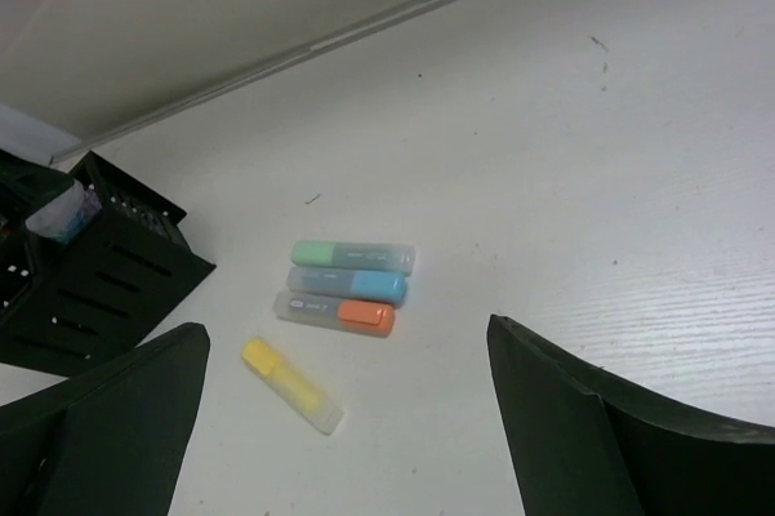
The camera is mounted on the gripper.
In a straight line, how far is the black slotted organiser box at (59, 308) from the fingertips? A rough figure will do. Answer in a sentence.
Distance is 16 inches.
